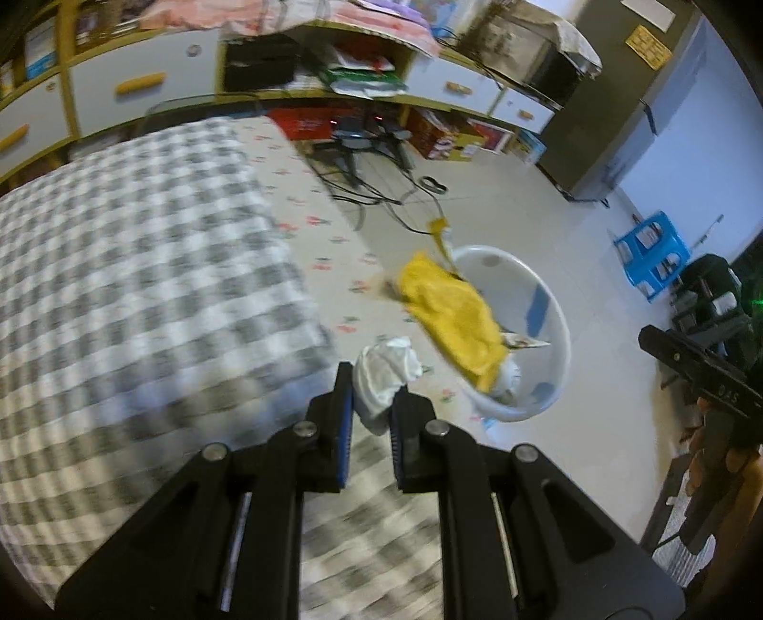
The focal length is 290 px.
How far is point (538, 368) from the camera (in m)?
0.299
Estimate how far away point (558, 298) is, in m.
0.829
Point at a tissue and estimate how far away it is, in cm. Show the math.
Position in the image: (385, 366)
Endpoints: (355, 363), (398, 390)
Size in pixels = √((398 − 355)² + (390 − 363)²) = 51 px
Physical size ≈ 1.9 cm
Distance from the camera = focal length × physical size / size in pixels = 290 × 1.9 / 51 = 10.8 cm
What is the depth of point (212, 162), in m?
0.241
